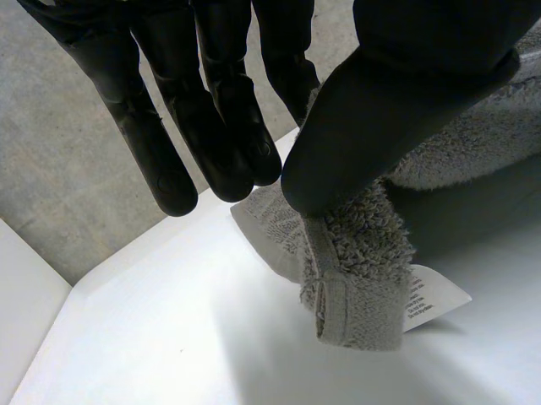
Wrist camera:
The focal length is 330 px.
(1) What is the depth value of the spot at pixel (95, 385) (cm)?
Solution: 28.1 cm.
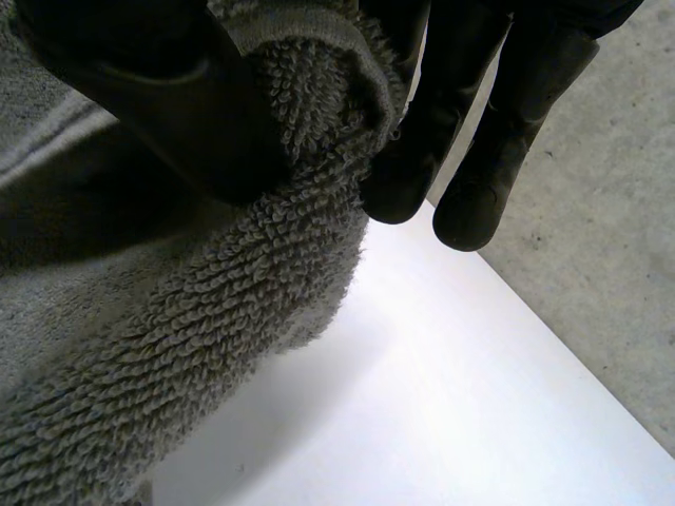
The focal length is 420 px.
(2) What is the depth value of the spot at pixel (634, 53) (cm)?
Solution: 49.8 cm.
